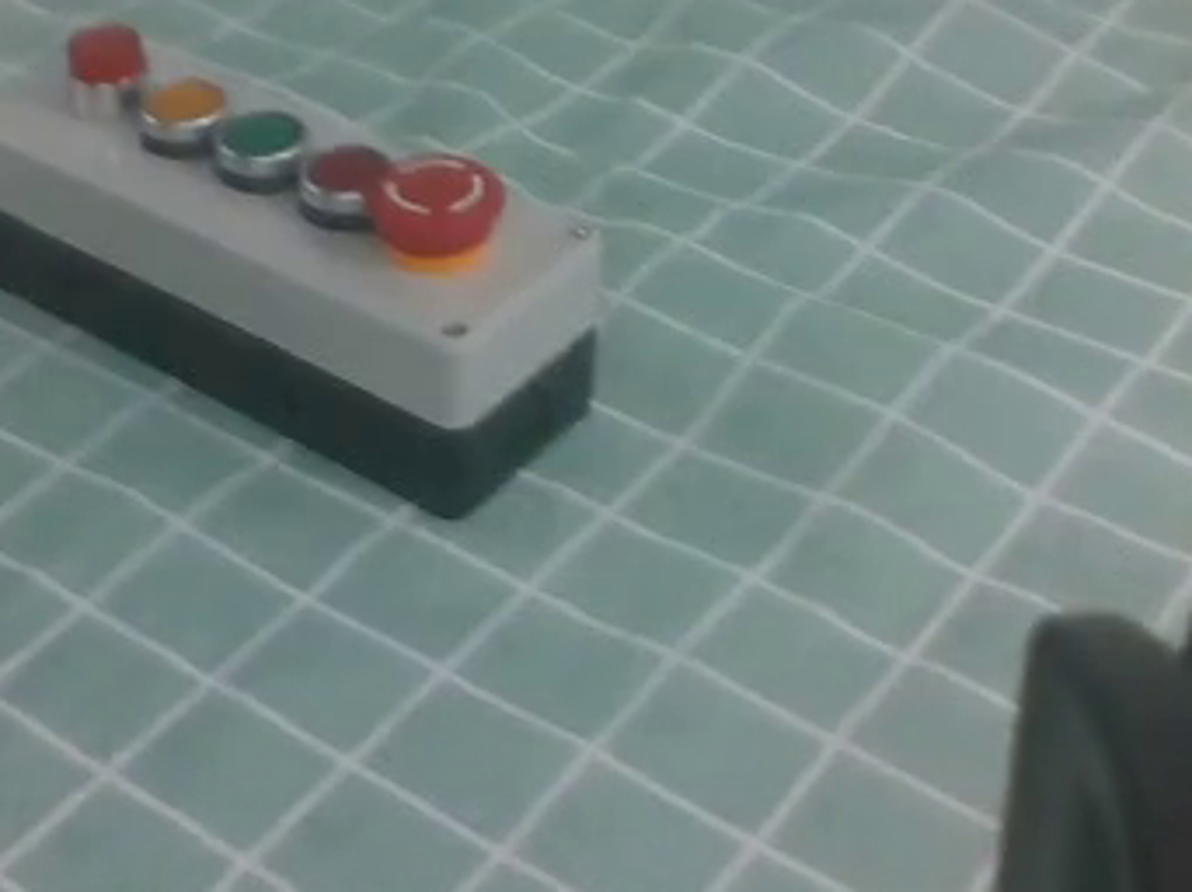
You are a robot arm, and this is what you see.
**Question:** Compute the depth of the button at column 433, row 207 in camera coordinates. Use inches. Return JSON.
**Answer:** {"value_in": 23}

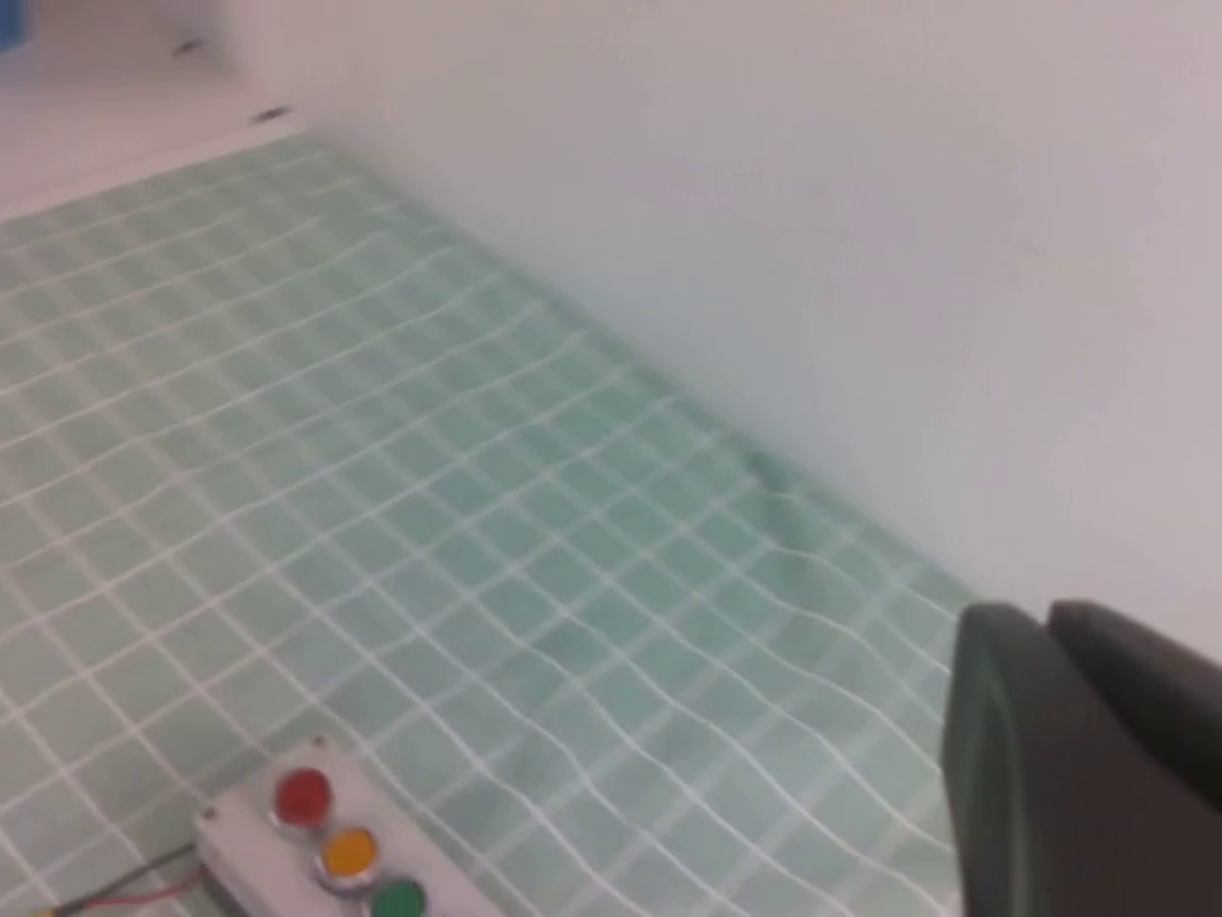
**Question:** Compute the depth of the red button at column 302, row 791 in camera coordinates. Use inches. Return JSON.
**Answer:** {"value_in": 20}

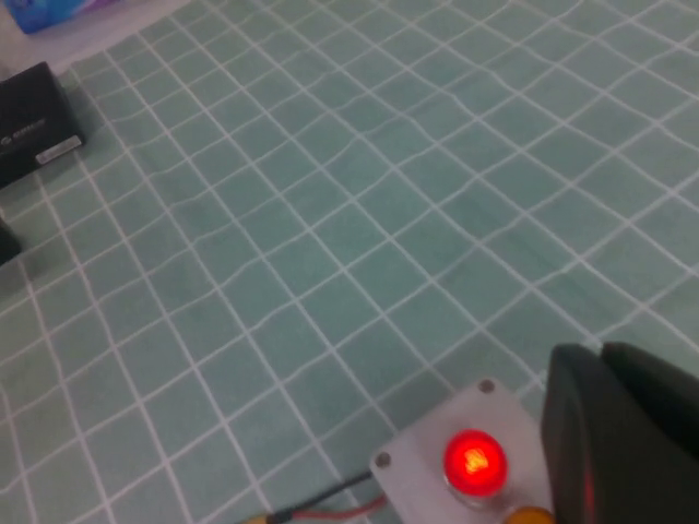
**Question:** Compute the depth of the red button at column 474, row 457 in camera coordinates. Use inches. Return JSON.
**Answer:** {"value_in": 11}

